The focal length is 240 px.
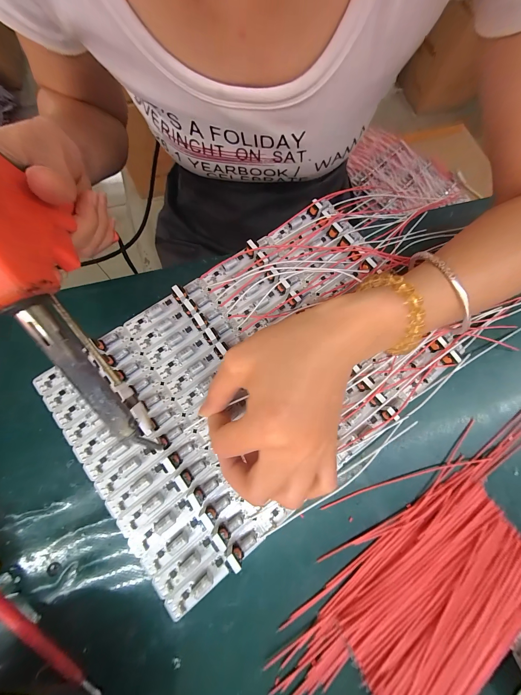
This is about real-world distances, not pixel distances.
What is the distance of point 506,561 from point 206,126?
41.3cm

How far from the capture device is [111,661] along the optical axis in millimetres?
152

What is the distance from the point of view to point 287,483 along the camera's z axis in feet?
0.449

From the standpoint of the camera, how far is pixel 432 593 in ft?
0.533

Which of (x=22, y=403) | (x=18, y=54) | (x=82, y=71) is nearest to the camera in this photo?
(x=22, y=403)

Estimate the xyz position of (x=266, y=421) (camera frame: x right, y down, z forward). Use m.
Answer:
(0.003, 0.036, 0.117)

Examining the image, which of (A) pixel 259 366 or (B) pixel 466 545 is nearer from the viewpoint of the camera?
(A) pixel 259 366

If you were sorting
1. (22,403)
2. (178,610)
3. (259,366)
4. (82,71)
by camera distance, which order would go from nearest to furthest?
(259,366)
(178,610)
(22,403)
(82,71)

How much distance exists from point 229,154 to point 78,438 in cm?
28.9

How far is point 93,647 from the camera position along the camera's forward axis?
6.02 inches

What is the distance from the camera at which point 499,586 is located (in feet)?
0.534

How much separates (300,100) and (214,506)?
0.315 metres

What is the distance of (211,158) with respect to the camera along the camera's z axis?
25.1 cm

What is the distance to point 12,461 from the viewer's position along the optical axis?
17.6 cm

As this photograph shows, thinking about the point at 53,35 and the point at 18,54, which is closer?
the point at 53,35

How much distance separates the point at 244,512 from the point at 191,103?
32.5 cm

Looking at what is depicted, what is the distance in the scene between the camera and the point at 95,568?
0.162m

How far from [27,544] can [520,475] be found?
368 millimetres

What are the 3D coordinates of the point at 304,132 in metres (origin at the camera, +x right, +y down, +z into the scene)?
(0.039, -0.193, 0.217)

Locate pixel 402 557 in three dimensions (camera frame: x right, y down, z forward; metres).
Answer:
(0.100, 0.148, 0.171)

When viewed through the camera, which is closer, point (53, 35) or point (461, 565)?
point (461, 565)

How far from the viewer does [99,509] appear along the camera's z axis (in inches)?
6.68
